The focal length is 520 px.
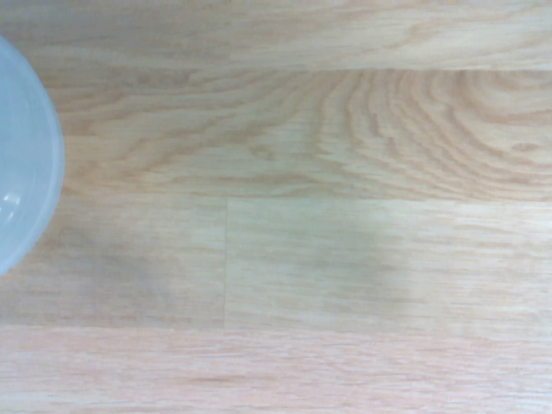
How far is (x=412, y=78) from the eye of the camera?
0.207m

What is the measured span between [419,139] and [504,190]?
0.038 meters

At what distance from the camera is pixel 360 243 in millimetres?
204

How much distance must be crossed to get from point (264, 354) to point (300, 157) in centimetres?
7.8

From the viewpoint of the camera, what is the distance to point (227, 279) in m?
0.205

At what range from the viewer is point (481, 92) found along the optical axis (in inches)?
8.09

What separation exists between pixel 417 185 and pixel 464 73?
4.8 cm

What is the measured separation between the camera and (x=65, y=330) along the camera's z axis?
0.206m

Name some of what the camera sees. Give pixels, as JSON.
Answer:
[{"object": "pitcher", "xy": [21, 163]}]

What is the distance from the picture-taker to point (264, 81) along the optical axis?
0.209 metres

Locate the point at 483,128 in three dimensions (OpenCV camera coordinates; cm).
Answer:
(8.0, -2.9, 20.5)

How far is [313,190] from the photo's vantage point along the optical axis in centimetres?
20.5

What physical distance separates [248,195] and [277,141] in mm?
24

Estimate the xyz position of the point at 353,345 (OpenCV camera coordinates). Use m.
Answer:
(0.029, 0.055, 0.202)

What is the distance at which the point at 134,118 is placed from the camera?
20.9 centimetres
